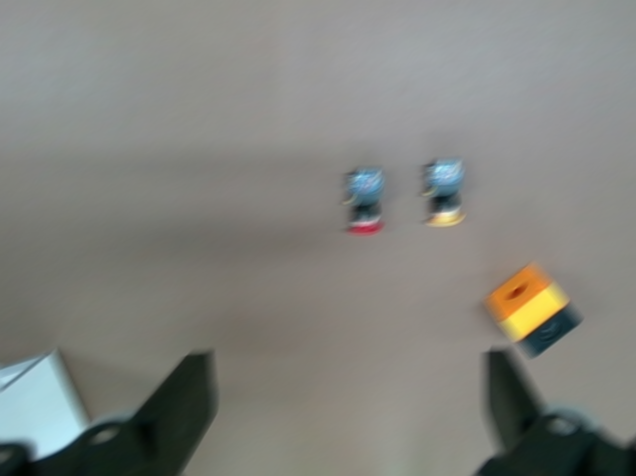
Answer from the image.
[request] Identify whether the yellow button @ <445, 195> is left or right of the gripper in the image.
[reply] Right.
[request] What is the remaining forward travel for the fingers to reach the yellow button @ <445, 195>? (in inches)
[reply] 16.2 inches.
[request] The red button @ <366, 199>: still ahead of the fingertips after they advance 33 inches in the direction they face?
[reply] No.
